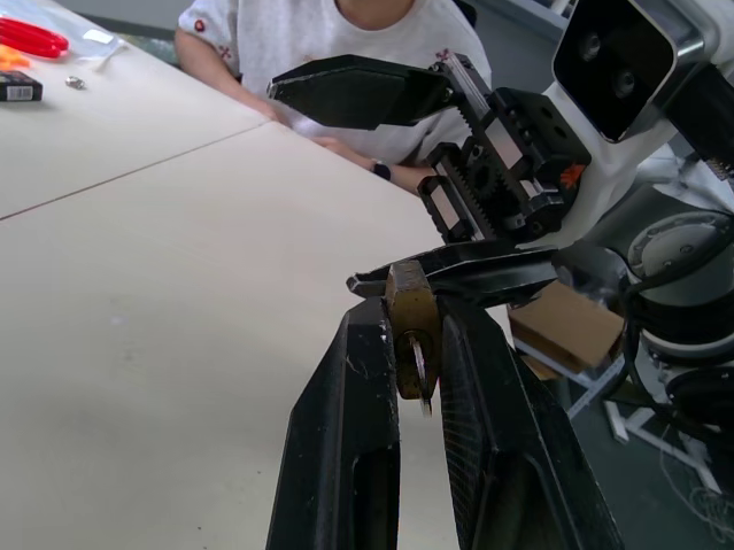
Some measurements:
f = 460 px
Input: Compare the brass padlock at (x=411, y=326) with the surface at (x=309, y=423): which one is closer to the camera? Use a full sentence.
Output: Between the brass padlock at (x=411, y=326) and the surface at (x=309, y=423), the one closer to the camera is the surface at (x=309, y=423).
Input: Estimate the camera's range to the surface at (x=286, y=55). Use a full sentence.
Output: The photo places the surface at (x=286, y=55) at a depth of 73.3 cm.
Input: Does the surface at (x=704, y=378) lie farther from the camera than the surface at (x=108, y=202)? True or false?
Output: false
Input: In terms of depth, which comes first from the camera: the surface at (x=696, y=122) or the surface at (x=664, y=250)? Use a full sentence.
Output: Depth-wise, of the surface at (x=696, y=122) and the surface at (x=664, y=250), the nearer is the surface at (x=696, y=122).
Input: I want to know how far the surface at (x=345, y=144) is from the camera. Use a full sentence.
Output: The distance from the camera to the surface at (x=345, y=144) is 79.2 cm.
